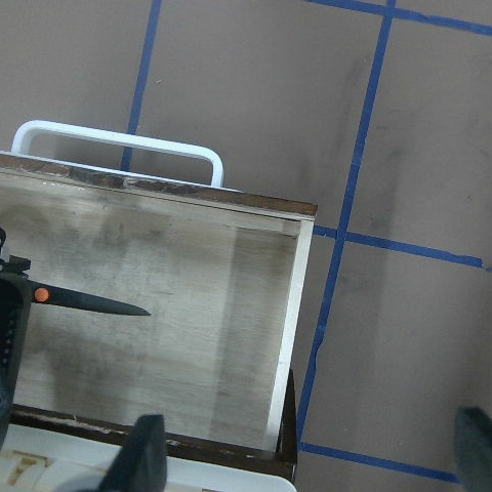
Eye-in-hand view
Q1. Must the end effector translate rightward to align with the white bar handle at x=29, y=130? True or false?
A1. False.

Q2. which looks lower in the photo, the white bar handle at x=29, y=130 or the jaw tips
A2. The jaw tips.

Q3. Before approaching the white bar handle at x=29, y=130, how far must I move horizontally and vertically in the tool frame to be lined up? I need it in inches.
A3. 8 in to the left, 5 in up.

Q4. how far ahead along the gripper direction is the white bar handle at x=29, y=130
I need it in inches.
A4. Around 9 in.

